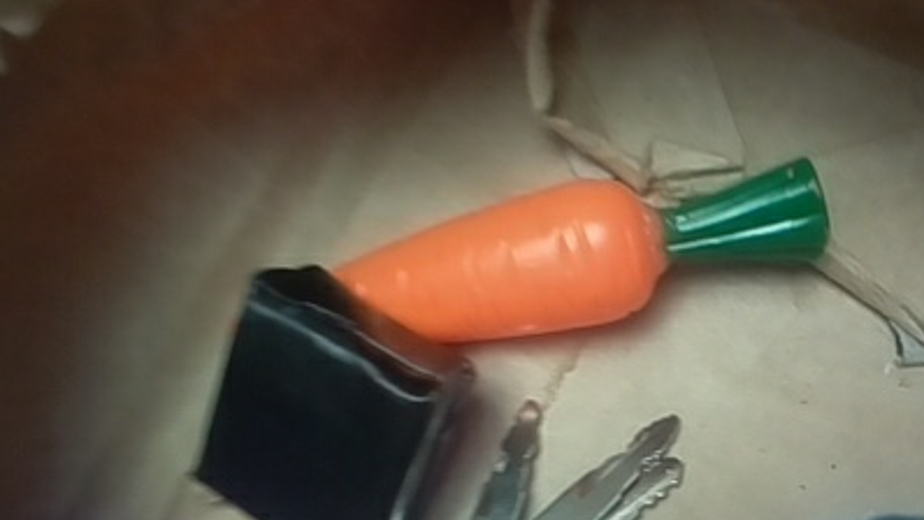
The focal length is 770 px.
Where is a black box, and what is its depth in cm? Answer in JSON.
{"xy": [321, 425], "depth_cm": 14.4}
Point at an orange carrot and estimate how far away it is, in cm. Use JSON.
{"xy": [514, 265], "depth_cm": 15.1}
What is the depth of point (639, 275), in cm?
14.8
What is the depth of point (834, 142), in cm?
16.9
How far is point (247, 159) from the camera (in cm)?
17.7
